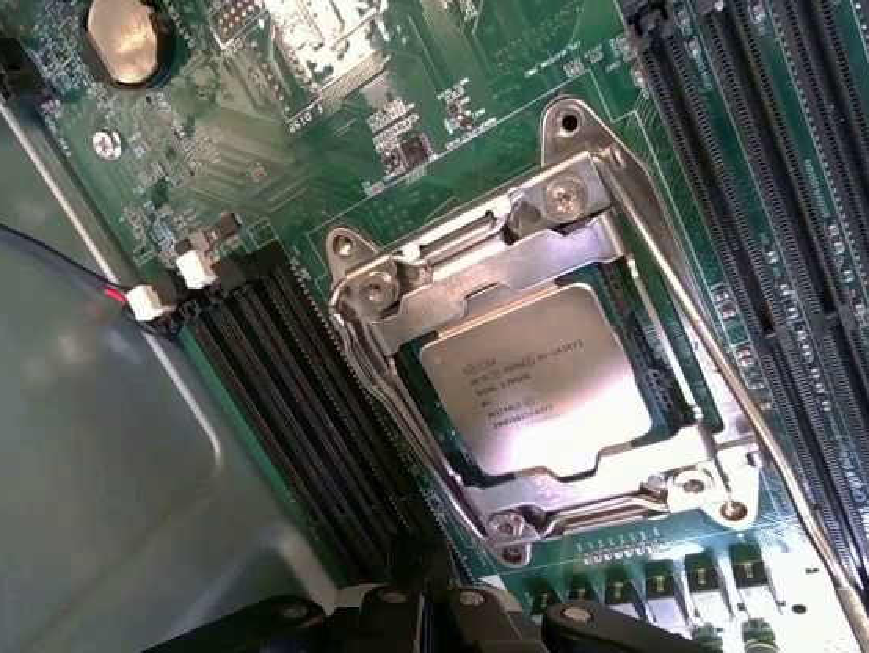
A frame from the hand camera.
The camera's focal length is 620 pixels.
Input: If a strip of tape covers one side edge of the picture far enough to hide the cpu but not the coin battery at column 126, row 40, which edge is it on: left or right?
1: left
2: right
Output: 2
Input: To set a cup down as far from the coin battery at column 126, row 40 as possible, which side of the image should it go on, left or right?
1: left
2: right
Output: 2
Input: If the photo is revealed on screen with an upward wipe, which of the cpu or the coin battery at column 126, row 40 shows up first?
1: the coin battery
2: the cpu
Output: 2
